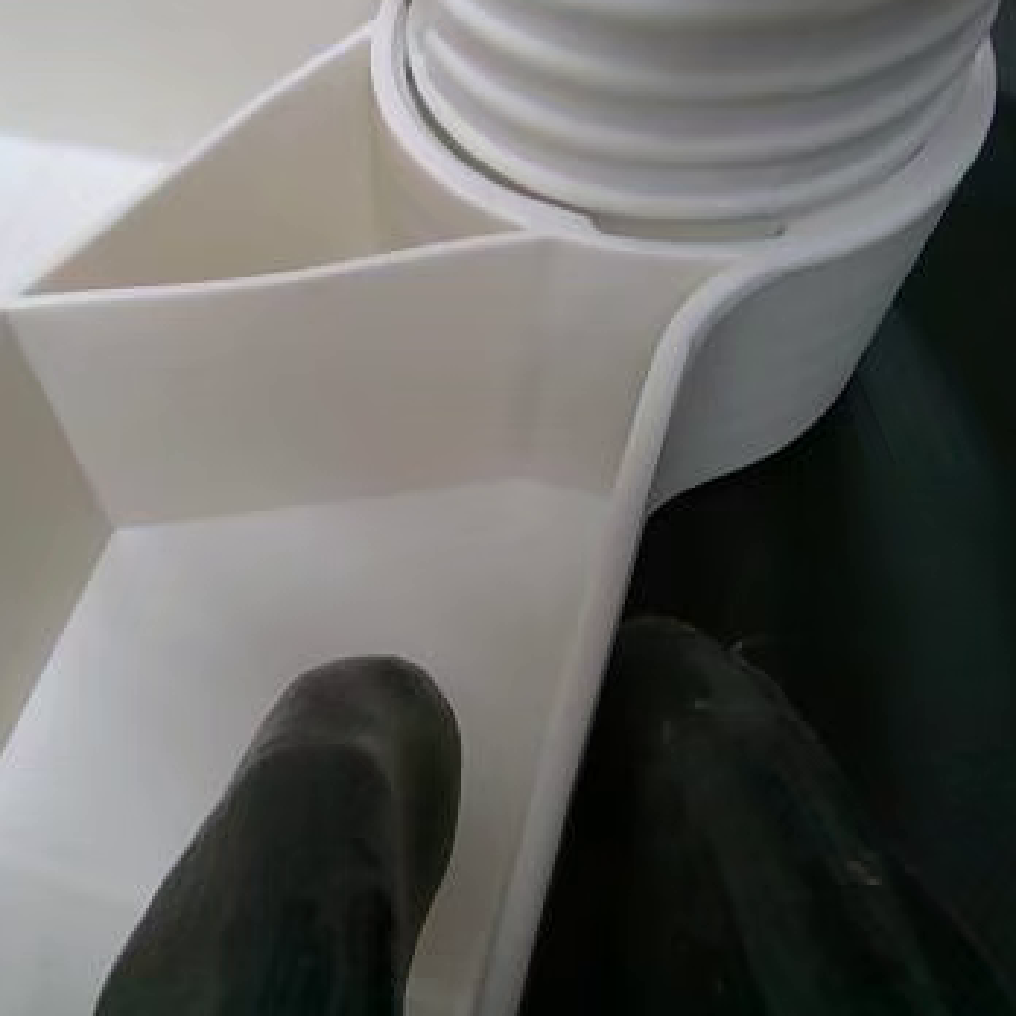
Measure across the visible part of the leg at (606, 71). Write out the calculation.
Actual span ≈ 4.4 cm
Opposite edges: (404, 71), (970, 71)
Apparent span = 970 - 404 = 566 px
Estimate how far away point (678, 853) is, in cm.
7.0
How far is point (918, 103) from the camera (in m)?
0.087
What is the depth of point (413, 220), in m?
0.107
